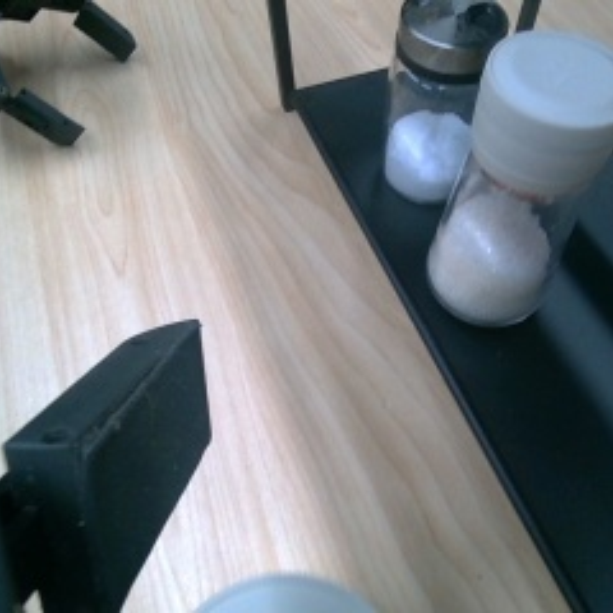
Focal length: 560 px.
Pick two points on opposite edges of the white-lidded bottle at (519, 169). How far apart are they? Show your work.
True size: about 13.2 cm
Edge pixels: (451, 310), (584, 39)
Size in the image = sqrt((584 - 451)^2 + (310 - 39)^2) = 302 px
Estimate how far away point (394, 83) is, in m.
0.284
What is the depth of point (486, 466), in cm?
26.5
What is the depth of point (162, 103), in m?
0.382
